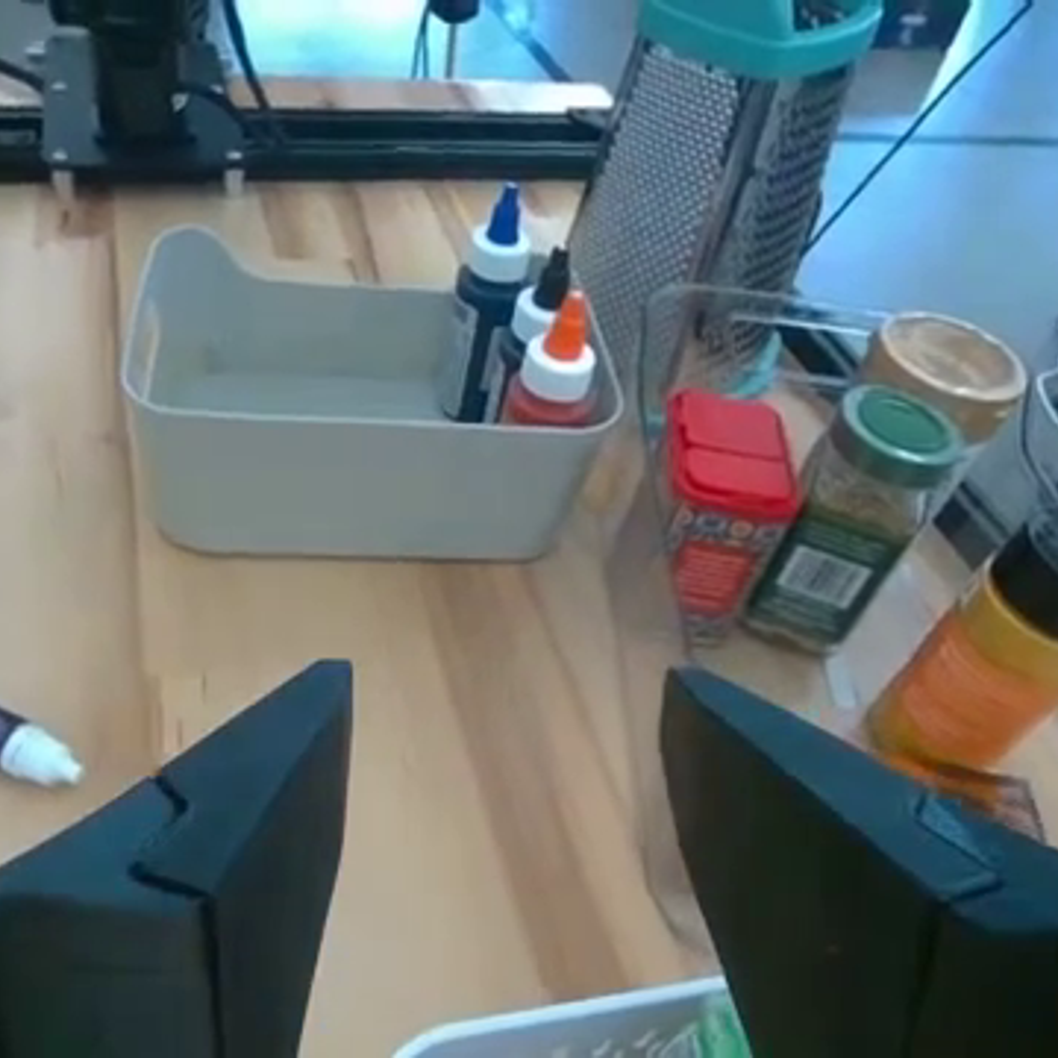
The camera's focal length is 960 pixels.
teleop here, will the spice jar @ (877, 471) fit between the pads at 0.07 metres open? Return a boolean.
true
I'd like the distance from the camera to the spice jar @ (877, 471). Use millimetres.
approximately 341 millimetres
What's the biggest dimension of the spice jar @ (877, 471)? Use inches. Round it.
approximately 4 inches
